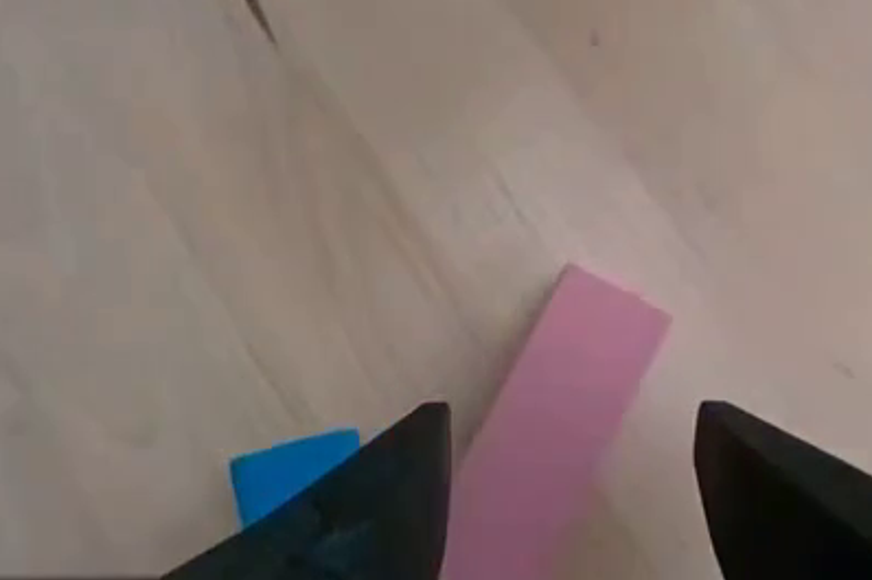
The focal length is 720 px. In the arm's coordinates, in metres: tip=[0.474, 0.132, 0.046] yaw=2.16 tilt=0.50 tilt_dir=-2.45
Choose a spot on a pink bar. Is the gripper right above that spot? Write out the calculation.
Pink bar: pixel (551, 445)
Going straight down, the gripper lands at: (576, 433)
Error right in the picture: about -0.005 m
Error up in the picture: about -0.002 m
Picture right, in the arm's axes = (cos(yaw), sin(yaw)) = (cos(2.16), sin(2.16)) = (-0.556, 0.831)
Picture up, in the arm's axes = (-sin(yaw), cos(yaw)) = (-0.831, -0.556)
Move = error right * picture right + error up * picture up = -0.005 * (-0.556, 0.831) + (-0.002) * (-0.831, -0.556) = (0.004, -0.003) m
Target = tip + move = (0.474, 0.132) + (0.004, -0.003) = (0.478, 0.129) m
Length of the move = sqrt(0.004^2 + (-0.003)^2) = 0.005 m
Lined up (within 0.02 m)? 0.005 < 0.02, so yes
